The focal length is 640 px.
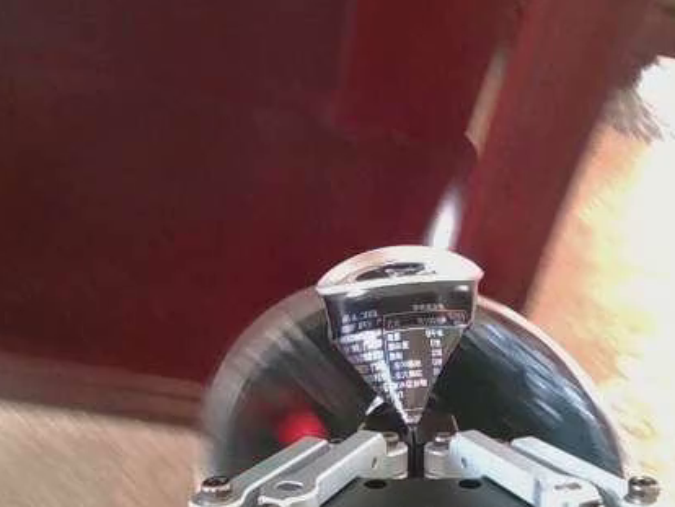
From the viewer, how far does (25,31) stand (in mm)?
715

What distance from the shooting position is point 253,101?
749 millimetres

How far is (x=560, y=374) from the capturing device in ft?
1.228

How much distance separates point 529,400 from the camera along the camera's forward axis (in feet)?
1.318

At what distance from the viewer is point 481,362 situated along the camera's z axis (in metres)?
0.410

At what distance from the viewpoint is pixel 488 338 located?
0.403 m

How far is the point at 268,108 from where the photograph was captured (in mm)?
752

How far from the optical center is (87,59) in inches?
28.60
